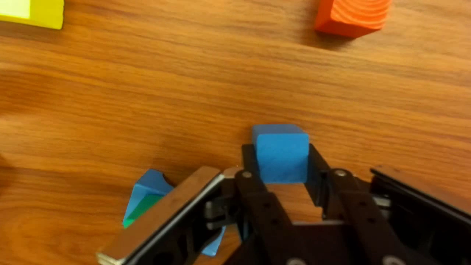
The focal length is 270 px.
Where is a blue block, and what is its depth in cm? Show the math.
Location: (280, 140)
Opposite edges: (256, 153), (308, 153)
Span in the image = 308 - 256 = 52 px
Physical span: about 3.0 cm
Depth = focal length * physical span / span in the image = 270 * 3.0 / 52 = 15.6 cm
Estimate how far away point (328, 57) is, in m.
0.175
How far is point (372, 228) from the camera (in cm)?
8.6
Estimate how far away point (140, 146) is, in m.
0.188
